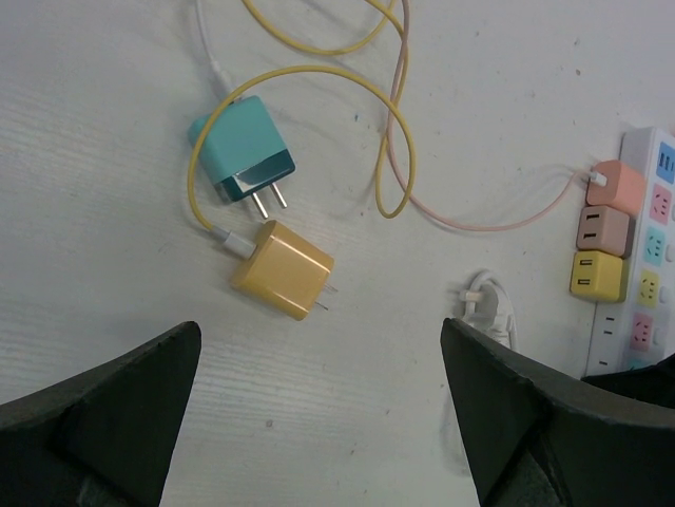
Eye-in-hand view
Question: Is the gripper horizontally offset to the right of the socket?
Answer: no

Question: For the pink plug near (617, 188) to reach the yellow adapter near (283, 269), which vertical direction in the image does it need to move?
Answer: down

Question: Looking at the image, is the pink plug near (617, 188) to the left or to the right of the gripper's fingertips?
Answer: right

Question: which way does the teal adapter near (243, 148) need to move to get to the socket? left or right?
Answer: right

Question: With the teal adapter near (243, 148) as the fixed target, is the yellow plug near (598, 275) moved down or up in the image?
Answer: up

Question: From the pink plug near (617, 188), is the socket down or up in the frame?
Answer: down

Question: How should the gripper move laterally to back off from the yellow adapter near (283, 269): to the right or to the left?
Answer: right

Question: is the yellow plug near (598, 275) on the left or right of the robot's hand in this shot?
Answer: right

